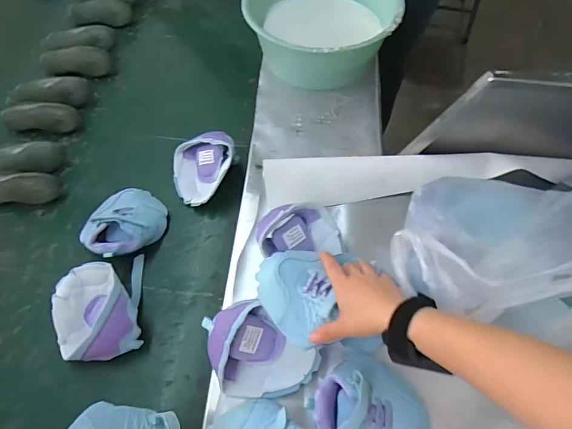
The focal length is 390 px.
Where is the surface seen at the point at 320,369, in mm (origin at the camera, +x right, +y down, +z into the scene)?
(47, 210, 530)

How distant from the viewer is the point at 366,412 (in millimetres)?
450

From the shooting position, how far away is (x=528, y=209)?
467 millimetres

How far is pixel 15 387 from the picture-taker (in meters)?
0.550

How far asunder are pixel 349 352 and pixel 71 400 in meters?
0.395

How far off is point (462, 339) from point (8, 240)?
27.48 inches

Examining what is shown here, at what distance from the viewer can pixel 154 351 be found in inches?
22.46

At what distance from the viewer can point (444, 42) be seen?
77.20 inches

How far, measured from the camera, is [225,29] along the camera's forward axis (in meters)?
0.935

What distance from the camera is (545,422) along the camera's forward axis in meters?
0.267

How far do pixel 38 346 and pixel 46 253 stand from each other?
0.148 m

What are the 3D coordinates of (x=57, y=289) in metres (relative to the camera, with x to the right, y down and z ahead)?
(-0.340, 0.112, 0.581)

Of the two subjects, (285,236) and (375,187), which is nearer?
(285,236)

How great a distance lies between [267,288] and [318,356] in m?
0.113

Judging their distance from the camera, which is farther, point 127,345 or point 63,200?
point 63,200

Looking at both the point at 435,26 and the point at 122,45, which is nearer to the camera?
the point at 122,45

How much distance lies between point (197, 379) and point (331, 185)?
369 mm

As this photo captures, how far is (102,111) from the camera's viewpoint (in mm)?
805

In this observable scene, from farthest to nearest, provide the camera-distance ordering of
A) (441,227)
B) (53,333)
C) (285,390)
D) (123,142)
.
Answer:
(123,142), (53,333), (285,390), (441,227)

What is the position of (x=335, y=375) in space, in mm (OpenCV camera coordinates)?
(61, 199, 481)

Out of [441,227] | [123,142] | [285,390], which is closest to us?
[441,227]

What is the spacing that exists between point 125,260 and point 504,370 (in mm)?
532

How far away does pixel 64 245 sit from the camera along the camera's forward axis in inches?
25.67
